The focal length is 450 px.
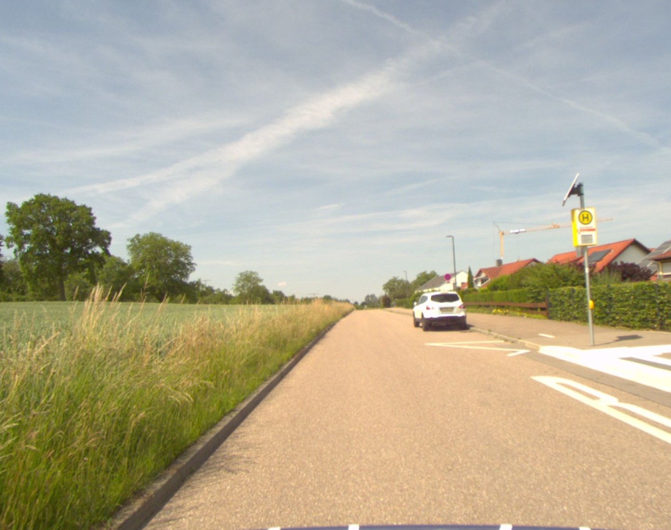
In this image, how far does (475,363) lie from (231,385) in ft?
19.7

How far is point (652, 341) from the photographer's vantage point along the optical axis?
35.4 feet

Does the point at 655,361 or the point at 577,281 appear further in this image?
the point at 577,281

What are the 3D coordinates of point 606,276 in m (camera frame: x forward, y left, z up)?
(18.40, -11.44, -0.49)

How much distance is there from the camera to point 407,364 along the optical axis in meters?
10.5

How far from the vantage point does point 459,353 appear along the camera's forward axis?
12073 millimetres

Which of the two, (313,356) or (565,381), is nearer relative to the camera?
(565,381)

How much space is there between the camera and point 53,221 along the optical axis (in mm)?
81926

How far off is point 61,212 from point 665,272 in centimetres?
8615

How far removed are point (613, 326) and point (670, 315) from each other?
270cm

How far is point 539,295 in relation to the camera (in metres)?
20.7

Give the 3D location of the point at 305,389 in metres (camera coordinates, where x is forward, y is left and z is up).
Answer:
(8.08, 0.52, -2.29)

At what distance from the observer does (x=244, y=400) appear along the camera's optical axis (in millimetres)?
6401

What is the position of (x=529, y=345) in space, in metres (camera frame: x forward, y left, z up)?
(12.13, -5.43, -2.23)

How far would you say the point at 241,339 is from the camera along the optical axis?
747 cm

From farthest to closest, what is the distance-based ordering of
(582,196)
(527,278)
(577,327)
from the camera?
1. (527,278)
2. (577,327)
3. (582,196)

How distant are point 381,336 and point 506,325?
5.35m

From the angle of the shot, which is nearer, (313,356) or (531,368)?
(531,368)

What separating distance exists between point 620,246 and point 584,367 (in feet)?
135

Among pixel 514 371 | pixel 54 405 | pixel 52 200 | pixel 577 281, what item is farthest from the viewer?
pixel 52 200

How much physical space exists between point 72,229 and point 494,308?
251ft

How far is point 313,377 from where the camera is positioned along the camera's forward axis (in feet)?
30.4

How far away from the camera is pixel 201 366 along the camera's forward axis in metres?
6.11
